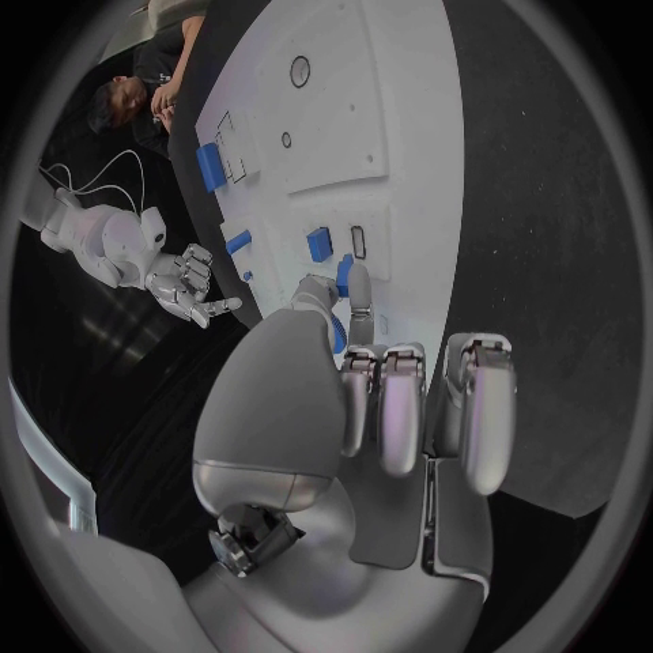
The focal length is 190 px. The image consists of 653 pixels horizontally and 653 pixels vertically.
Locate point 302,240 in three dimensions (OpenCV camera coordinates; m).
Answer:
(-0.027, -0.075, 0.186)

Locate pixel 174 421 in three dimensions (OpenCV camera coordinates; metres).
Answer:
(-0.781, 0.385, 0.693)

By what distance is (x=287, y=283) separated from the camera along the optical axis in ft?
0.870

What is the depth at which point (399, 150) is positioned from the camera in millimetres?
94

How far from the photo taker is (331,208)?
14.3 centimetres

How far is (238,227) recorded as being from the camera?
0.844ft

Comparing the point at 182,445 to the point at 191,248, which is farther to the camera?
the point at 182,445

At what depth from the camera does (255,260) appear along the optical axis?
275 millimetres

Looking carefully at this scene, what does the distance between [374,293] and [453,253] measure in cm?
8.0

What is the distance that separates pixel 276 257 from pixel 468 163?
0.778ft

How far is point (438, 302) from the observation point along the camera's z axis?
0.440 feet

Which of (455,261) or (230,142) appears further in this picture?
(230,142)

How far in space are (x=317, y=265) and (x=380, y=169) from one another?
0.113m

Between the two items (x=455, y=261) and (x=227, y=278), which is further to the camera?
(x=227, y=278)

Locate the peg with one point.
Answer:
(343, 279)

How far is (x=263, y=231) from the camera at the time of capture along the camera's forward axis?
23.2cm

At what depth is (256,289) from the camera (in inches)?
13.96
